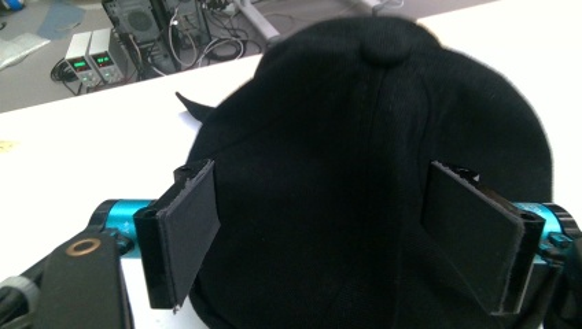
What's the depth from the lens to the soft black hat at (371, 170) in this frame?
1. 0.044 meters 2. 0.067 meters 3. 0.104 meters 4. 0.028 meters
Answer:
3
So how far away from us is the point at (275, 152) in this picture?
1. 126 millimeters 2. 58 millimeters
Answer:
1
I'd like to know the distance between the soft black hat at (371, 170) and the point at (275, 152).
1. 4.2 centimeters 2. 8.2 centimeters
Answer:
1
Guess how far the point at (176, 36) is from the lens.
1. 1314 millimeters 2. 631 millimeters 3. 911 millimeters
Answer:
1
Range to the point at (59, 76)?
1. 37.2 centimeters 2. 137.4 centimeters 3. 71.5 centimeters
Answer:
2
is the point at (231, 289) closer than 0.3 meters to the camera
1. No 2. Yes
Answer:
2
